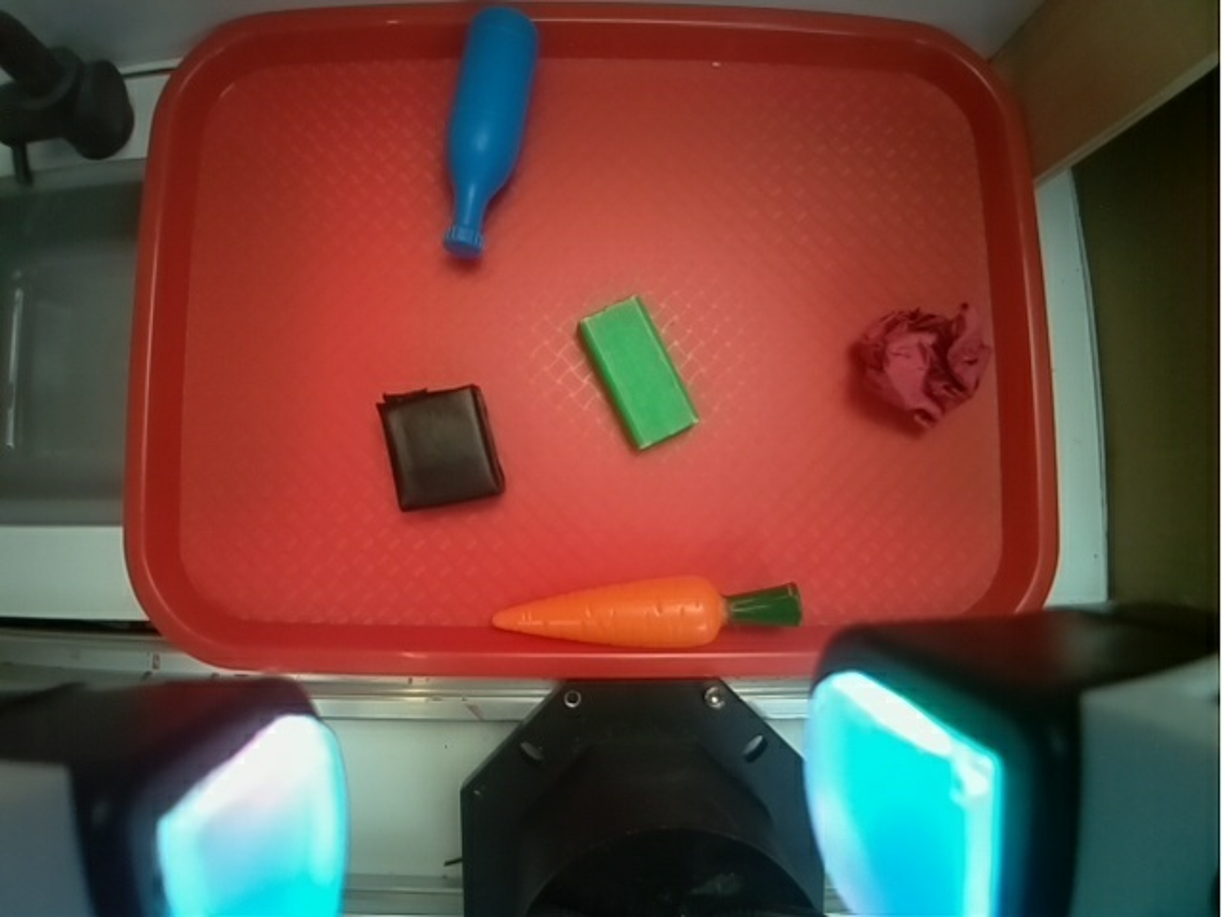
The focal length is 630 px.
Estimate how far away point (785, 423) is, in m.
0.286
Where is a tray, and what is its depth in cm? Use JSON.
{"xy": [573, 75], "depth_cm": 29.7}
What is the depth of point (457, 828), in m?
0.268
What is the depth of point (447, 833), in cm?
26.8
